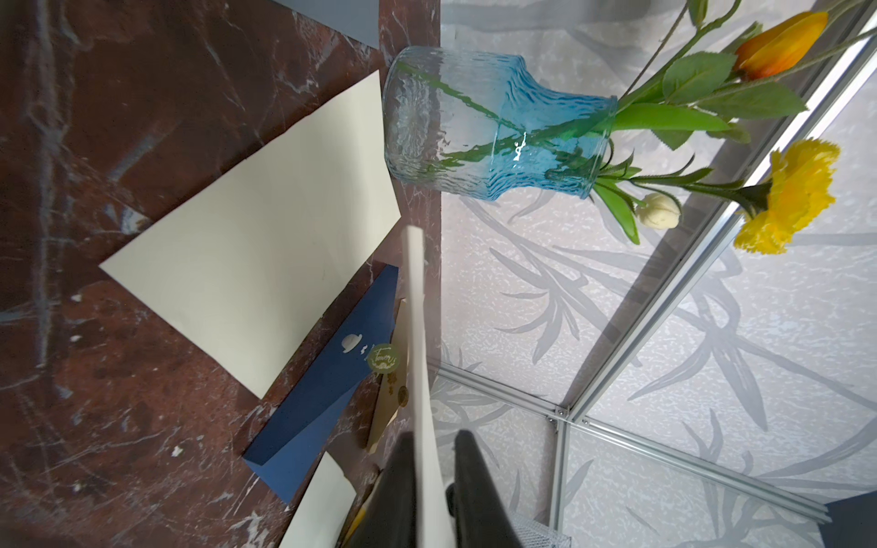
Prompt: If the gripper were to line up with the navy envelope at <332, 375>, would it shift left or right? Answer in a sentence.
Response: In the photo, the navy envelope at <332, 375> is found to the left of the gripper.

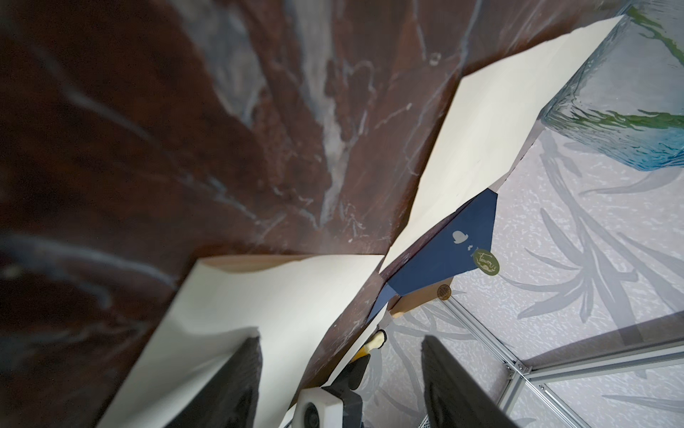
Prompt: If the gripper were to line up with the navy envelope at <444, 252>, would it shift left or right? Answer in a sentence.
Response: In the photo, the navy envelope at <444, 252> is found to the right of the gripper.

